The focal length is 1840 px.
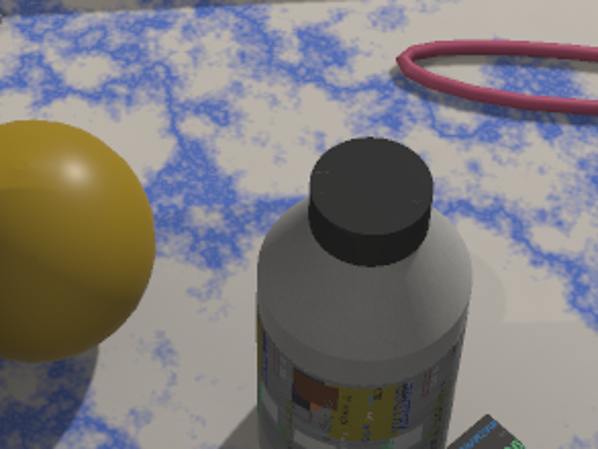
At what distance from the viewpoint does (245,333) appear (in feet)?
1.828

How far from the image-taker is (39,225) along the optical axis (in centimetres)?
49.9

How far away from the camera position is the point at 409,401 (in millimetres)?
478

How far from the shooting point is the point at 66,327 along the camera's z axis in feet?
1.674

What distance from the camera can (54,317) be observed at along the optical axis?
0.507 m

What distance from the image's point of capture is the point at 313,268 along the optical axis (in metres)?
0.455

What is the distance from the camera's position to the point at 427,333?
0.459 m

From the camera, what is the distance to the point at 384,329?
0.455 metres

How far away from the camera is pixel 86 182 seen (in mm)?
508
